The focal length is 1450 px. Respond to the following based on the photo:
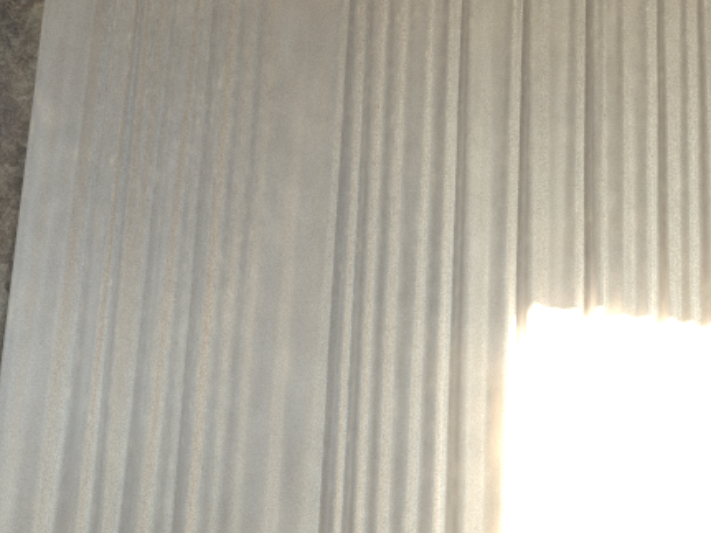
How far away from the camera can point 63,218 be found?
446 inches

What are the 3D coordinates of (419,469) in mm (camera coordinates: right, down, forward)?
(503, 1606, 11439)

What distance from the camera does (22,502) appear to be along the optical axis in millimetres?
10657

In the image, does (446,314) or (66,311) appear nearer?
(66,311)

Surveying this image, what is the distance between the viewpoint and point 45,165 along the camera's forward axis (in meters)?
11.4

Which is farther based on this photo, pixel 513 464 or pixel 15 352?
pixel 513 464

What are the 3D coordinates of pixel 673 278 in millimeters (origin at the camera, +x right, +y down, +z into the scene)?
(2665, 106, 12372)

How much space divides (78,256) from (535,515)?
4.15m

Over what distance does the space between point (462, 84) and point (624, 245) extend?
75.7 inches

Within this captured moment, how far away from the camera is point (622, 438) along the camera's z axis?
11872 millimetres

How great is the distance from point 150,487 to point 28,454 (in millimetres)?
958

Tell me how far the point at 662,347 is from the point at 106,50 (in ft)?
17.1

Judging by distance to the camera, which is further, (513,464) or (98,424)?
(513,464)

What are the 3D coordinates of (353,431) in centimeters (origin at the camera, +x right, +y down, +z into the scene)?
(-2, 130, 1137)

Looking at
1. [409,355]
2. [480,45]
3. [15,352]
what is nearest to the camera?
[15,352]

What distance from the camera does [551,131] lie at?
41.1ft

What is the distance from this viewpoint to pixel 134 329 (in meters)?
11.3

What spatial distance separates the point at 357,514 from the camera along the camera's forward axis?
36.6 ft

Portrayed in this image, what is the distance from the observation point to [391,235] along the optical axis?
11892 millimetres

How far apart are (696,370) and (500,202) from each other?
2.15m

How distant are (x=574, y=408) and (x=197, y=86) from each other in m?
4.05

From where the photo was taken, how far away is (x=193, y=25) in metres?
12.0

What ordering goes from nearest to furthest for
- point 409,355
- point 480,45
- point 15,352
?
1. point 15,352
2. point 409,355
3. point 480,45
